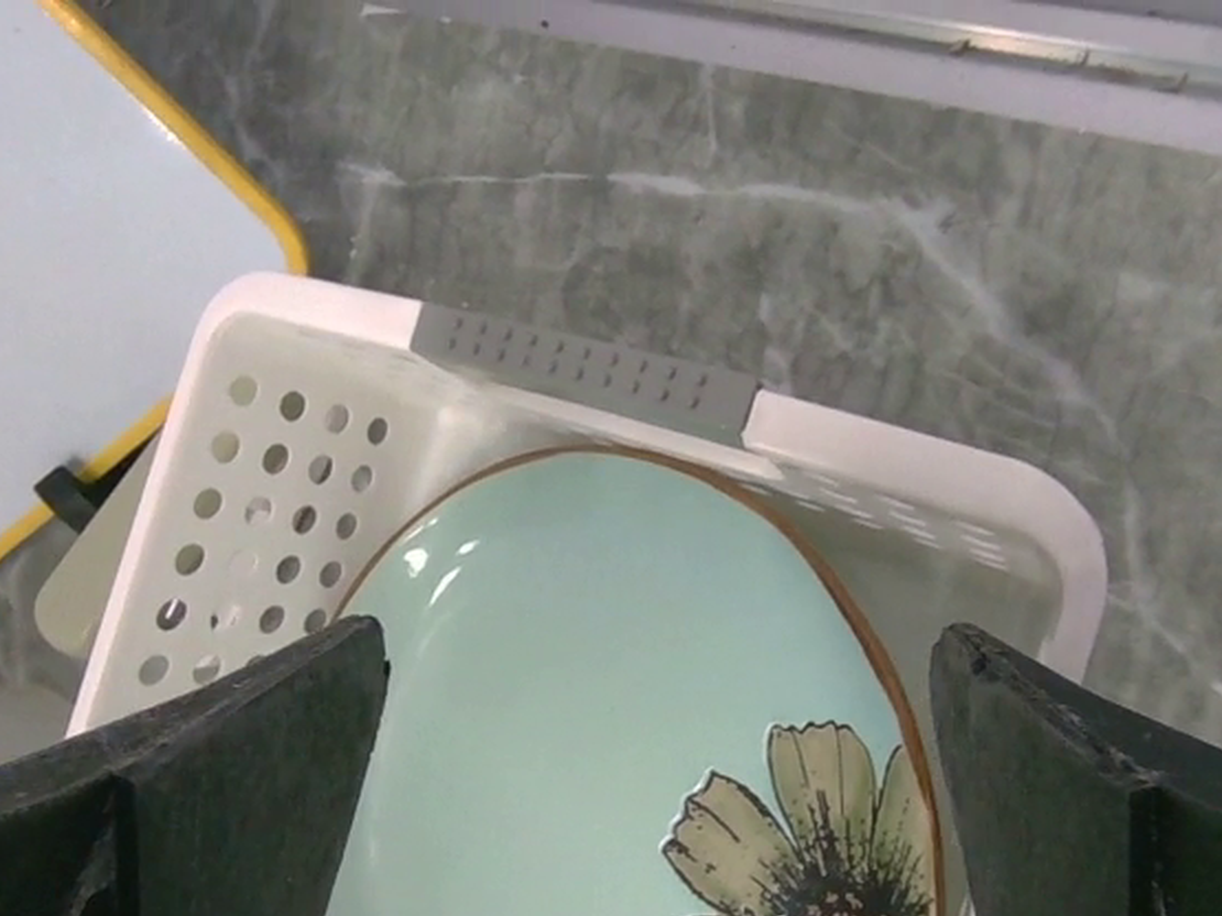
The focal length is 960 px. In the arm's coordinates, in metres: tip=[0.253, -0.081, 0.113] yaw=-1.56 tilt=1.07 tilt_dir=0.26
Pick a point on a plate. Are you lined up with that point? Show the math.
Plate: at (639, 875)
Going straight down, the gripper lands at: (800, 649)
Gap right in the image ≈ -0.048 m
Gap up in the image ≈ -0.054 m
Image right, in the arm's axes = (cos(yaw), sin(yaw)) = (cos(-1.56), sin(-1.56)) = (0.011, -1.000)
Image up, in the arm's axes = (-sin(yaw), cos(yaw)) = (1.000, 0.011)
Move = gap right × image right + gap up × image up = -0.048 × (0.011, -1.000) + (-0.054) × (1.000, 0.011) = (-0.055, 0.047) m
Target = tip + move = (0.253, -0.081) + (-0.055, 0.047) = (0.198, -0.034) m
Length of the move = √((-0.055)² + 0.047²) = 0.072 m
Lined up (within 0.02 m)? 0.072 ≥ 0.02, so no
